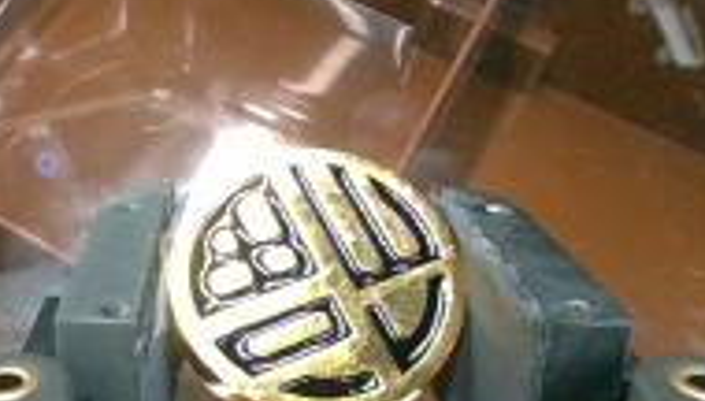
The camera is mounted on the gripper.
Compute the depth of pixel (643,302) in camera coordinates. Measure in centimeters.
The depth is 20.1 centimeters.
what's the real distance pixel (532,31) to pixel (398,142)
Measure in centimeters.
Straight line: 4.4 centimeters.
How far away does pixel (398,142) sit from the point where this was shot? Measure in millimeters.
Close to 215 millimeters.
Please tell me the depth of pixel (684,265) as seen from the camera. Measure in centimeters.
Approximately 20.8 centimeters.
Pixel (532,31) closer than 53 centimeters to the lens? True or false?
true
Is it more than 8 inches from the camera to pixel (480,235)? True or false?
false
